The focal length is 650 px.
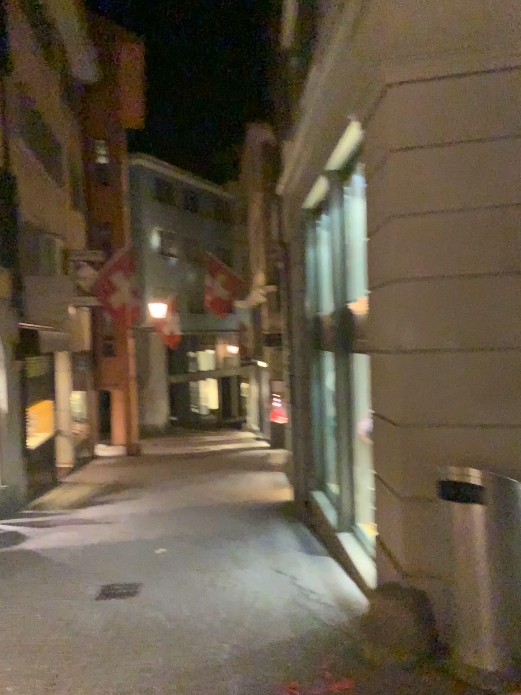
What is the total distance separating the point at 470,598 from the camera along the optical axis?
3606mm

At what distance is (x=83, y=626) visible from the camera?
4981 millimetres

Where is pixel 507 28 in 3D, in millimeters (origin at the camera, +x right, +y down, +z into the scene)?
(1490, -1920, 3956)

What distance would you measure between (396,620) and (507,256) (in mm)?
2324

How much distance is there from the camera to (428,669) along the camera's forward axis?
386 centimetres

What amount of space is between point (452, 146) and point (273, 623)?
354 centimetres

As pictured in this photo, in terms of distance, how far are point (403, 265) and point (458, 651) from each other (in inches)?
90.8

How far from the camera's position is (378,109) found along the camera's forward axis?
4.28 meters

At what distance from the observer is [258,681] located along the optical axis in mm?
3885

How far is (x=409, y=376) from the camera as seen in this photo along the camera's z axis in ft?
14.0

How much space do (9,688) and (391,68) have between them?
454 centimetres

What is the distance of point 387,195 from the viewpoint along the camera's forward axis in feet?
13.9

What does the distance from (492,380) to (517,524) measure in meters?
0.88

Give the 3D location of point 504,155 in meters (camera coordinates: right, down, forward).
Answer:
(1.49, -1.18, 4.02)

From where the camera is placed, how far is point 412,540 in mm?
4293

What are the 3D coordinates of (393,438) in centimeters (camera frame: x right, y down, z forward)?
(89, 61, 441)

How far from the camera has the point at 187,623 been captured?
4950 millimetres
